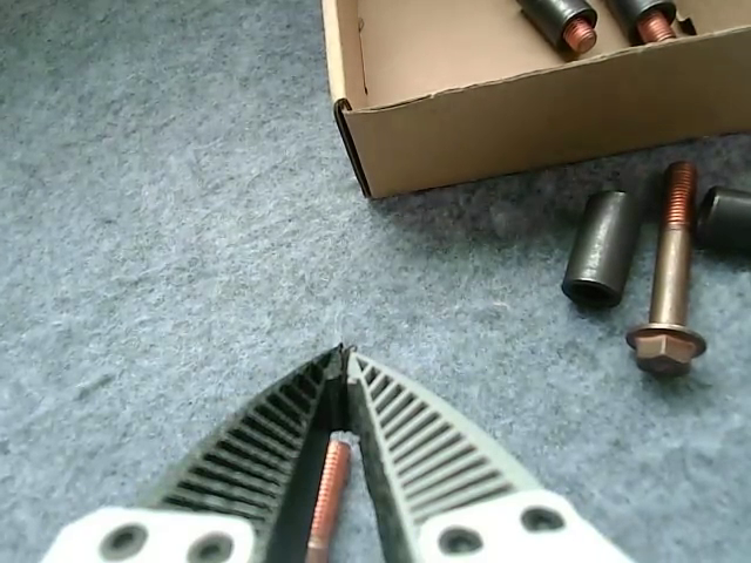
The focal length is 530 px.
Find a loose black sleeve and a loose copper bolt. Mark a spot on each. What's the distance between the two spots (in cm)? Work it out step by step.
Loose black sleeve: pixel (601, 249), depth: about 16.3 cm
Loose copper bolt: pixel (669, 270), depth: about 16.3 cm
Gap in the image plane: about 2.2 cm
Depth gap = 16.3 - 16.3 = 0.0 cm
Total distance = sqrt(gap in the image plane^2 + depth gap^2) = sqrt(2.2^2 + 0.0^2) = 2.2 cm
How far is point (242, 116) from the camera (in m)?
0.239
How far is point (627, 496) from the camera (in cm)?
14.8
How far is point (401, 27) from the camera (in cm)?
23.9
